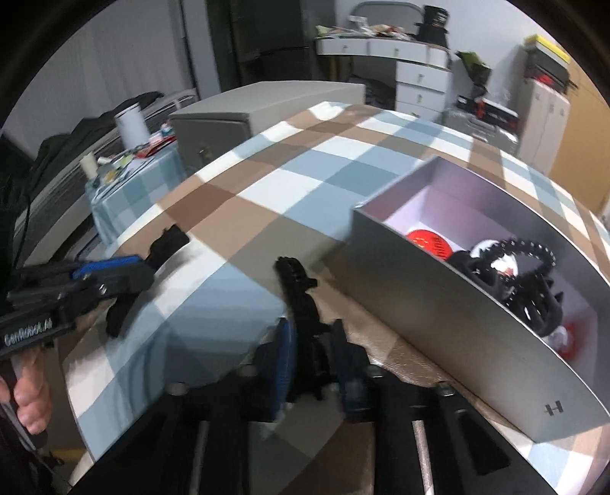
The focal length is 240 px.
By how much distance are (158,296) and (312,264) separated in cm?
12.0

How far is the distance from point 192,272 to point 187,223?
0.067 meters

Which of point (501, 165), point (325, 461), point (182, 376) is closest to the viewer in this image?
point (325, 461)

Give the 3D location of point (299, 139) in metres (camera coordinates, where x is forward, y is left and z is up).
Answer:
(0.311, 0.019, 0.184)

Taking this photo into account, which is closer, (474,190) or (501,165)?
(474,190)

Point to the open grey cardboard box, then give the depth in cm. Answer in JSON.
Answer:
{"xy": [439, 331], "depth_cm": 9.5}

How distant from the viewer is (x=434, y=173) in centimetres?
14.1

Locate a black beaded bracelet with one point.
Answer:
[530, 248]

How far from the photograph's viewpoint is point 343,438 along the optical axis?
9.2cm

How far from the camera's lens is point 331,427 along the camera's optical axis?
9.6cm

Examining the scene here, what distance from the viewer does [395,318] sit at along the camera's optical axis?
0.388ft

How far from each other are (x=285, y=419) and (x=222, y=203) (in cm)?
19.8

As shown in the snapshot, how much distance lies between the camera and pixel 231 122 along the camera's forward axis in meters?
0.333

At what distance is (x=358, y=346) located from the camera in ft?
0.317

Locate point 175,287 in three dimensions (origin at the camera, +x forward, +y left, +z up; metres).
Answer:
(0.155, 0.103, -0.017)

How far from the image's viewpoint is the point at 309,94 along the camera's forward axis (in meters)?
0.363

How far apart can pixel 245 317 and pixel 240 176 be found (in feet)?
0.591

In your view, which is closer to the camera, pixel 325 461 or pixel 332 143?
pixel 325 461

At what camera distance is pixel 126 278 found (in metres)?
0.110

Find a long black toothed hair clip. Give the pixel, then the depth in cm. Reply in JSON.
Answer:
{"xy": [301, 293], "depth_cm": 13.9}
